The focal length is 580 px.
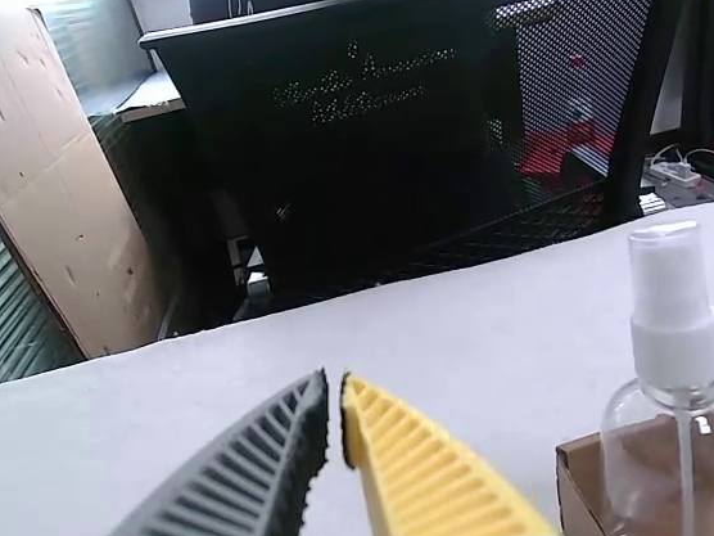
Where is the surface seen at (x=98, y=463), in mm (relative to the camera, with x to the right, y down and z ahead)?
(-150, 113, 338)

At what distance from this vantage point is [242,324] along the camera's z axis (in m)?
0.431

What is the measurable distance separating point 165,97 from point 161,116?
13.4cm

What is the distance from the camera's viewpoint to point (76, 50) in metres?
1.231

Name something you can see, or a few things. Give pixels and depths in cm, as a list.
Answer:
- black chair [406, 121]: 52.9 cm
- box [586, 482]: 21.4 cm
- cardboard sheet [34, 185]: 89.3 cm

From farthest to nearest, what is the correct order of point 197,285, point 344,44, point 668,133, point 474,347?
point 668,133, point 197,285, point 344,44, point 474,347

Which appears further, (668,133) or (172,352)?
(668,133)

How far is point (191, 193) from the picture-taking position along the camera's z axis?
1567mm

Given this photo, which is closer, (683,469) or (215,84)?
(683,469)

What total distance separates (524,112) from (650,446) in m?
0.425

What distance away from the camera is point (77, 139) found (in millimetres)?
1055

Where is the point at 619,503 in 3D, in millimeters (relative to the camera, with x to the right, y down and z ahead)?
(85, 76, 186)

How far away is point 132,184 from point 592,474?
1.193m

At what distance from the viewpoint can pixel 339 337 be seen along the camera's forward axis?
0.396m

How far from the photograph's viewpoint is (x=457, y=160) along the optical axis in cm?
56.6

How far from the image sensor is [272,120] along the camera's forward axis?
51.1cm

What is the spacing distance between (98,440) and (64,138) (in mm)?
815

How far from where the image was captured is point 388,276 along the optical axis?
0.645 metres
